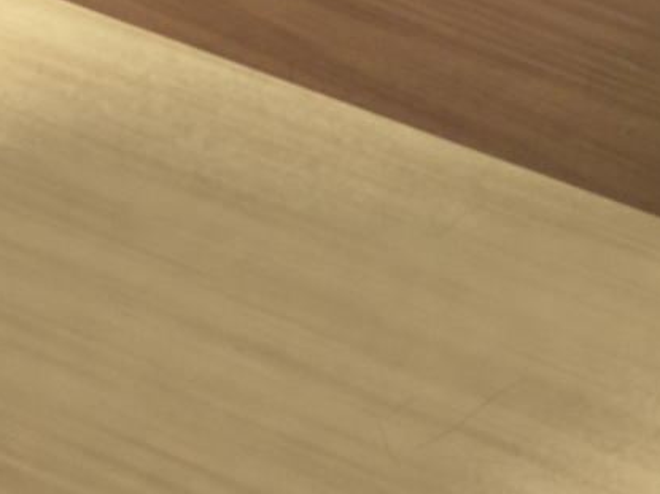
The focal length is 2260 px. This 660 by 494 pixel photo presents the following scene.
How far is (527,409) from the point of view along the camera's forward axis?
475mm

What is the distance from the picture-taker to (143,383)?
1.542 ft

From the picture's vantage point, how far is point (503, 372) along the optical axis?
48.4cm

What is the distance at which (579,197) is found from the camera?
0.54m

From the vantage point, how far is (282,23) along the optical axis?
58.3 cm
